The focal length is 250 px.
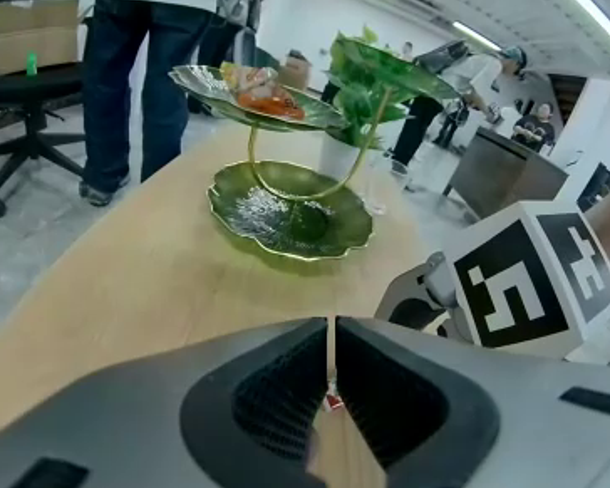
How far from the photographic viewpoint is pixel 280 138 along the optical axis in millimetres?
678

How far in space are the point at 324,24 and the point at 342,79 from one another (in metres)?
5.164

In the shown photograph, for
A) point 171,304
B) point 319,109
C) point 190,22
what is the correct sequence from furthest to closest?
point 190,22 → point 319,109 → point 171,304

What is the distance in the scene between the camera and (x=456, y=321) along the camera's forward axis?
150 mm

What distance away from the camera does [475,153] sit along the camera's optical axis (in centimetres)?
181.7

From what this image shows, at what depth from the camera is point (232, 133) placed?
23.43 inches

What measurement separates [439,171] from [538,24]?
3.108 metres

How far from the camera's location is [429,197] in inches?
82.75

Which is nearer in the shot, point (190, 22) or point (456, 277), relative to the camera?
point (456, 277)

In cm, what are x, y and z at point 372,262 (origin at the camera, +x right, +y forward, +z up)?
(10.1, 37.5, -2.9)

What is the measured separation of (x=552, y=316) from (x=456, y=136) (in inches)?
204.09

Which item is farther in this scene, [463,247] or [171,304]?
[171,304]

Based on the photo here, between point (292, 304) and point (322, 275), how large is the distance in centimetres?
6.4

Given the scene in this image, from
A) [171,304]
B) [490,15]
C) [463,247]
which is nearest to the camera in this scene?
[463,247]

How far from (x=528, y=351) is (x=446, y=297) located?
0.195 ft

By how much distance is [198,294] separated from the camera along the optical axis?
255 millimetres

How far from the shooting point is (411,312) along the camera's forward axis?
208mm

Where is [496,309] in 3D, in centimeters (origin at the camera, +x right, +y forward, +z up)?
(9.1, 10.4, -3.6)

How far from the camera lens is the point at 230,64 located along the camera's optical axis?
0.732ft

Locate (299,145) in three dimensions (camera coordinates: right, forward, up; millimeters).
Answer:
(-21, 679, 277)

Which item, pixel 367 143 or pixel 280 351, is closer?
pixel 280 351

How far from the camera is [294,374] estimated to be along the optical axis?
0.086 m

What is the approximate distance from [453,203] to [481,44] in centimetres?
415.2
